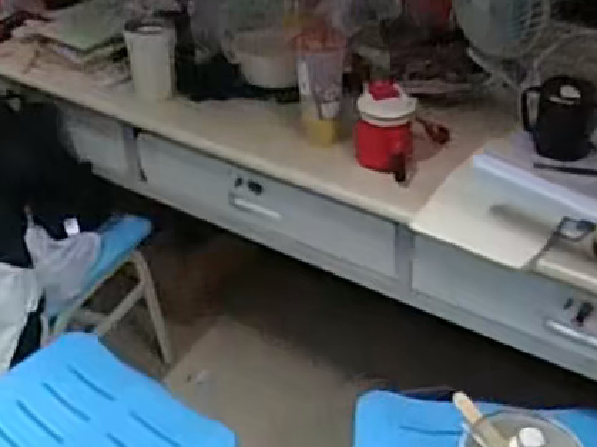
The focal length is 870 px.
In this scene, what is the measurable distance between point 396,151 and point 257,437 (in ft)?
2.802

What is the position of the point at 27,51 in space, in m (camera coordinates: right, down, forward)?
(-0.511, -0.325, 1.672)

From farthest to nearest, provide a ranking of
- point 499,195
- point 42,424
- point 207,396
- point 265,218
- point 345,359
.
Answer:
point 207,396 > point 345,359 > point 265,218 > point 42,424 > point 499,195

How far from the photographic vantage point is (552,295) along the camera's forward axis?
1230 mm

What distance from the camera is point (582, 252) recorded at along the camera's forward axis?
1.189 metres

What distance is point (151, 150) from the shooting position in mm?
1612

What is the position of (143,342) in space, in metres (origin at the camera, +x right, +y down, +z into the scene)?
(-0.355, 0.272, 2.015)

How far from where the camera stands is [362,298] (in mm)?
1781

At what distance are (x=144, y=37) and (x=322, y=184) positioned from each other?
1.345 feet

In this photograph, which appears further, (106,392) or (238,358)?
(238,358)

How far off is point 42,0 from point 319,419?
3.529 ft

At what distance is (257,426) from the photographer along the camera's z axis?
191.9cm

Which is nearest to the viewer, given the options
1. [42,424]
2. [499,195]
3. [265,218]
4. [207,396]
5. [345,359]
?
[499,195]

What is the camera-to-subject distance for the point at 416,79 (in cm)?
158.6

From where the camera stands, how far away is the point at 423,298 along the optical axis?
1406 millimetres

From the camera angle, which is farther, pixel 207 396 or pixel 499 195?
pixel 207 396

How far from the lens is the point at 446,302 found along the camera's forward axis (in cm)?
137.6

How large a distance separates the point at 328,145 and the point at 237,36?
13.63 inches

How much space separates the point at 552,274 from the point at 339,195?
389mm

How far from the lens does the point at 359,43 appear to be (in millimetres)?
1571

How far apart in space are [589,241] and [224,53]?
789 mm

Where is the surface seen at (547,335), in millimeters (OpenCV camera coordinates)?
(368, 165, 1260)

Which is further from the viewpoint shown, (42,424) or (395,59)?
(395,59)
